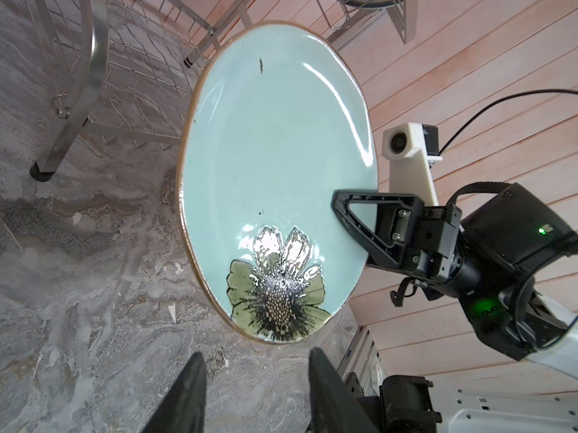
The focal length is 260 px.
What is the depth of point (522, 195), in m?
0.24
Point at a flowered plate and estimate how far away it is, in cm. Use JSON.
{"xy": [276, 142], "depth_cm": 18.6}
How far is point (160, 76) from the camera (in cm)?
44.5
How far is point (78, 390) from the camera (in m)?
0.20
